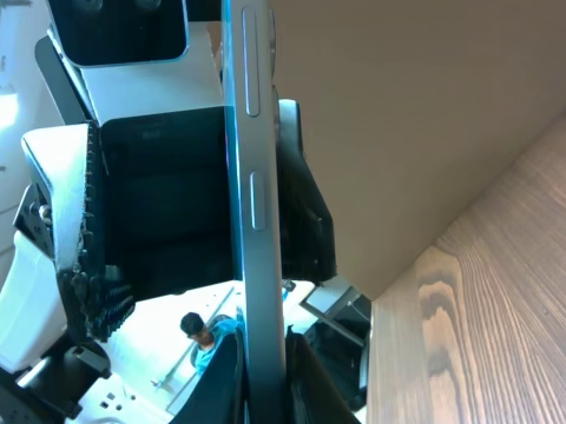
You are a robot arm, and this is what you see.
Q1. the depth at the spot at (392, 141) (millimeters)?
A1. 716mm

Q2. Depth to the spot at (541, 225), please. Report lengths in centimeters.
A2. 52cm

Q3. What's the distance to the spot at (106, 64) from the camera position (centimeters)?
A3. 14cm

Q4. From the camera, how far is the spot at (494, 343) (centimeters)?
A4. 46cm

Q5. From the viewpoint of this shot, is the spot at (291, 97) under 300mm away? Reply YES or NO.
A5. NO

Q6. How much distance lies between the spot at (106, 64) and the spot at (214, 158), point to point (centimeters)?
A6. 5cm

